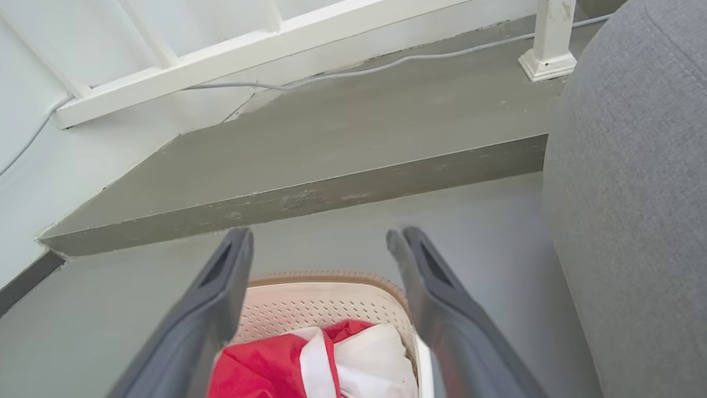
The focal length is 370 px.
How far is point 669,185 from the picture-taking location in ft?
0.689

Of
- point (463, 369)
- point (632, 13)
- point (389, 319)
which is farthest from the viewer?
point (389, 319)

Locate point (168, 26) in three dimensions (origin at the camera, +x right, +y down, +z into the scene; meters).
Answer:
(-0.373, -0.352, 0.716)

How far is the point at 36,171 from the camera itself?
647 millimetres

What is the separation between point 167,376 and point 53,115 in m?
0.804

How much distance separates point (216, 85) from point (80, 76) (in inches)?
9.69

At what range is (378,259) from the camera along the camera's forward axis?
1.809 ft

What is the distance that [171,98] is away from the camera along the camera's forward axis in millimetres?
781

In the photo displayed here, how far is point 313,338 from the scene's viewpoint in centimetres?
42.0

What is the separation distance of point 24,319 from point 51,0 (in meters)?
0.616

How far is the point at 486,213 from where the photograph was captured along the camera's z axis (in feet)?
1.819

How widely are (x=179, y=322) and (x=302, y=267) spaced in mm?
514

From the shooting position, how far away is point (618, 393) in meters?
0.267

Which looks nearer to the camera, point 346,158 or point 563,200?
point 563,200

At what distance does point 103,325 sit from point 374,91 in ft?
2.169

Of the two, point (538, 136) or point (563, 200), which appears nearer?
point (563, 200)

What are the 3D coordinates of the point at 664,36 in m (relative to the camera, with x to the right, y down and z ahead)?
(0.189, -0.099, 0.237)

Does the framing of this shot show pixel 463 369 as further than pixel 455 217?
No

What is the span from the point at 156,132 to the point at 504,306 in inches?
29.98

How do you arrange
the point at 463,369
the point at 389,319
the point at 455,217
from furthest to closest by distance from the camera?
1. the point at 455,217
2. the point at 389,319
3. the point at 463,369

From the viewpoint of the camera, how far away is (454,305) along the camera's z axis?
81mm

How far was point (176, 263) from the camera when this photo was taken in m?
0.656

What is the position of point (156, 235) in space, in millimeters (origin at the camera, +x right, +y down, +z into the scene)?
(-389, 73, 694)
